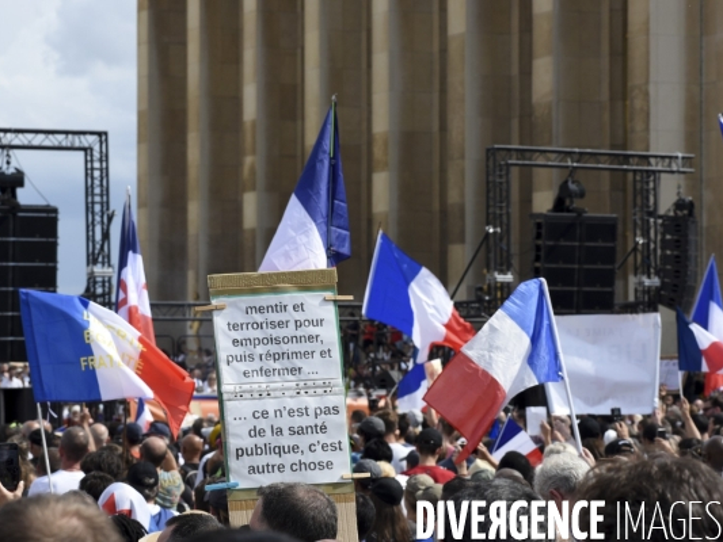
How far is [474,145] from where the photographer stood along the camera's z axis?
4040 cm

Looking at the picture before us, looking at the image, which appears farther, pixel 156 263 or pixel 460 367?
pixel 156 263

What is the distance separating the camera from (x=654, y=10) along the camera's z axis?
114 ft

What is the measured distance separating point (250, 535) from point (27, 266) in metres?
19.9

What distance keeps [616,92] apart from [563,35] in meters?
2.50

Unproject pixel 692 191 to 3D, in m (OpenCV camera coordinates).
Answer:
(7.33, -1.76, 34.22)

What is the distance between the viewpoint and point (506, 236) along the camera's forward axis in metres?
26.3

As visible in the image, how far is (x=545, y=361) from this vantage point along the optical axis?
9.98 m

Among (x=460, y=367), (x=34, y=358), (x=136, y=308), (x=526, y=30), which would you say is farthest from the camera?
(x=526, y=30)

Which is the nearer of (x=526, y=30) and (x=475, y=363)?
(x=475, y=363)

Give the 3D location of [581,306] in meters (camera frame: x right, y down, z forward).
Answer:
(3.52, 0.58, 24.75)

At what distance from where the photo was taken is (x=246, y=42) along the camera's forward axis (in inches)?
1948

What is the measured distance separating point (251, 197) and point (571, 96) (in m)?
14.4

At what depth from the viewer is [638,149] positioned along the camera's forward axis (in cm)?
3468

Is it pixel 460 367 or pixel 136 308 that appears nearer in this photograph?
pixel 460 367

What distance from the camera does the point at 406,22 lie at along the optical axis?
4284 cm

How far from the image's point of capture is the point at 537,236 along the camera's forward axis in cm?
2439

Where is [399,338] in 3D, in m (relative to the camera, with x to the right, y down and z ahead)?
(0.93, 1.64, 37.69)

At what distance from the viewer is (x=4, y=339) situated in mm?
22096

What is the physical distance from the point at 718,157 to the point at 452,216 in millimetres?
8964

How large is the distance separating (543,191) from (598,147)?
1953 millimetres

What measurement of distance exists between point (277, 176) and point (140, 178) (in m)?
7.87

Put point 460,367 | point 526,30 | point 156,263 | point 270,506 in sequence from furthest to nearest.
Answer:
point 156,263
point 526,30
point 460,367
point 270,506
